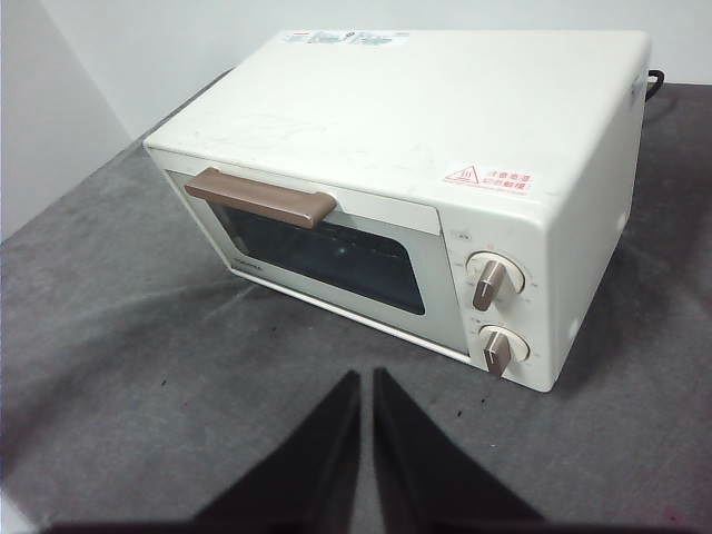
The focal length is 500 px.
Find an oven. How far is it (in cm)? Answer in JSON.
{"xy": [445, 100], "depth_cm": 35.8}
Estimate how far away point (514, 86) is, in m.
0.348
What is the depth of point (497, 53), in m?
0.386
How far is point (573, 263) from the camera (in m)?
0.323
